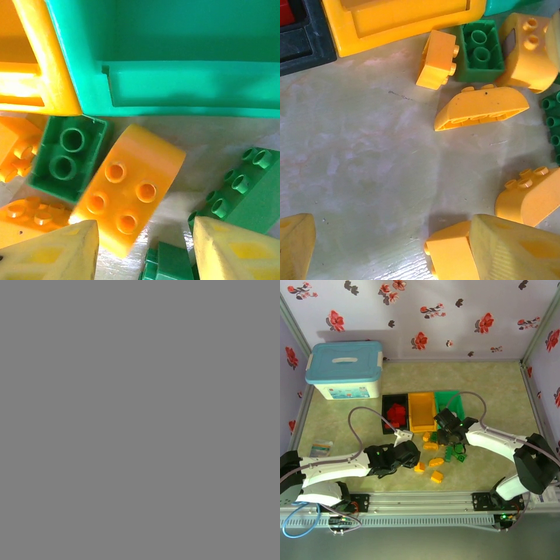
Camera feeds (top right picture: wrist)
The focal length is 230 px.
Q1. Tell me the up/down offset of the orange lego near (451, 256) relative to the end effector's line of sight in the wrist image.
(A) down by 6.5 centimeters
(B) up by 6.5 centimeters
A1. (A) down by 6.5 centimeters

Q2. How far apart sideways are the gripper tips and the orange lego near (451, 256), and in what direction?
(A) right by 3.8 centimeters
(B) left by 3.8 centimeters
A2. (A) right by 3.8 centimeters

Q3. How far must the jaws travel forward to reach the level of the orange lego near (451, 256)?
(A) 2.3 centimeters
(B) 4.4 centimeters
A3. (A) 2.3 centimeters

